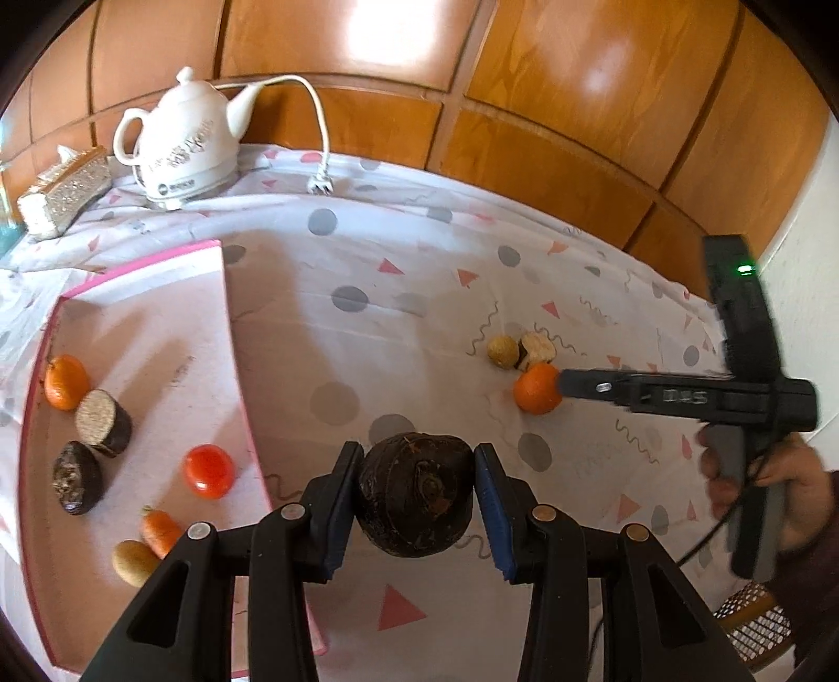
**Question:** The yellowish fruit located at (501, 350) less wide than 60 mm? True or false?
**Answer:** true

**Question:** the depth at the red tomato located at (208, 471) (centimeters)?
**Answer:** 13.0 cm

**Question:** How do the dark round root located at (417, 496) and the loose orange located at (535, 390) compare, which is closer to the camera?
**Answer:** the dark round root

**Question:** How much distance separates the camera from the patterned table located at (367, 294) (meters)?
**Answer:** 0.269 m

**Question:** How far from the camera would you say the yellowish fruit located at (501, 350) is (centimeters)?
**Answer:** 25.0 cm

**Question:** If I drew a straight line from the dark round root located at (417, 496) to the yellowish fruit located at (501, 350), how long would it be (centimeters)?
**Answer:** 17.9 cm

